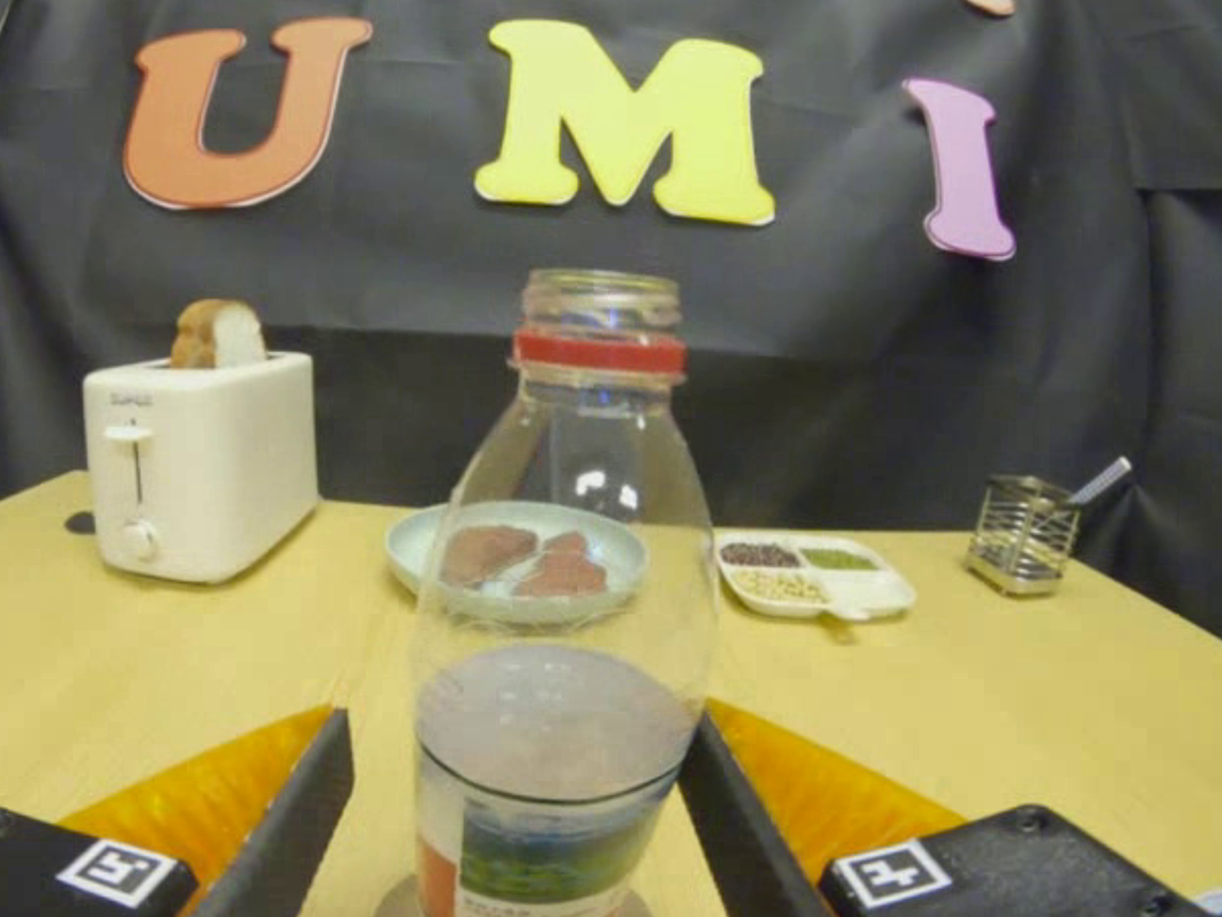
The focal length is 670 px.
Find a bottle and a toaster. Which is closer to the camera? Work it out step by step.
Bottle: at (564, 594), depth ≈ 10.4 cm
Toaster: at (202, 432), depth ≈ 40.1 cm
Compare the depths: 10.4 < 40.1
Closer: bottle
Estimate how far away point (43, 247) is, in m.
0.642
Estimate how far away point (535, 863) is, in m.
0.111
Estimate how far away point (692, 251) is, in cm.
69.5
